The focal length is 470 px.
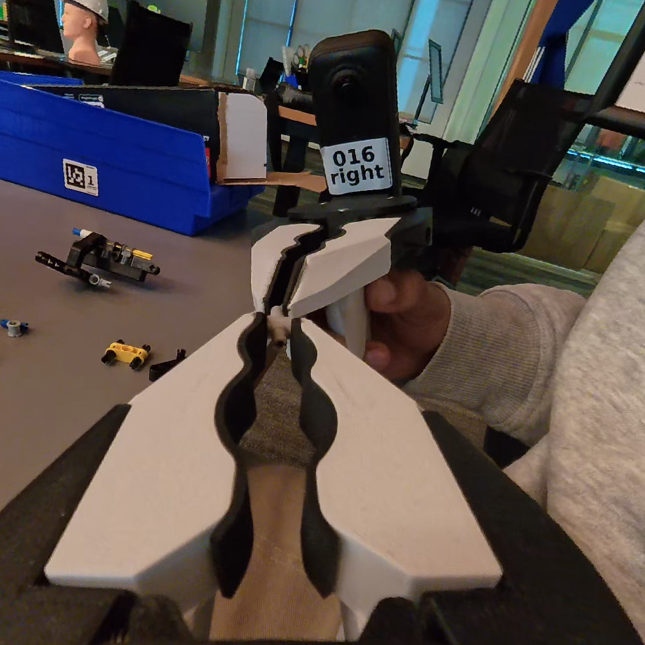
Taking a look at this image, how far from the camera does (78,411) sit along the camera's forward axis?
22.3 cm

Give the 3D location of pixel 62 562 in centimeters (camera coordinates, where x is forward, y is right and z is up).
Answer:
(6.0, -3.7, -3.4)

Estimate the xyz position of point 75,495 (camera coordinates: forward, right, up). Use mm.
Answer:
(70, -40, -28)

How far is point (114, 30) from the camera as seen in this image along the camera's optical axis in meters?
3.193

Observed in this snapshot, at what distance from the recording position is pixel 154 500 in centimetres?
7.0

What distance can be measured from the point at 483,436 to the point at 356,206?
0.562ft

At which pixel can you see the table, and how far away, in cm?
(64,347), 26.8 cm

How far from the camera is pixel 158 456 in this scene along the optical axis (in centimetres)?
7.9

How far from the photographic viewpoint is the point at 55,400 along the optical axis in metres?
0.226

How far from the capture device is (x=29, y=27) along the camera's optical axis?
3104mm

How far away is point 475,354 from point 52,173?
0.473 meters

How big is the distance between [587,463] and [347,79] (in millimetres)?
214

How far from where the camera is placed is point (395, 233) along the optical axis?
203 millimetres

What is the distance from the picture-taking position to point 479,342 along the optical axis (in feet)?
0.992

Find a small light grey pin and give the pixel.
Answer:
(277, 329)

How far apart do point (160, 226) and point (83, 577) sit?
0.488 metres
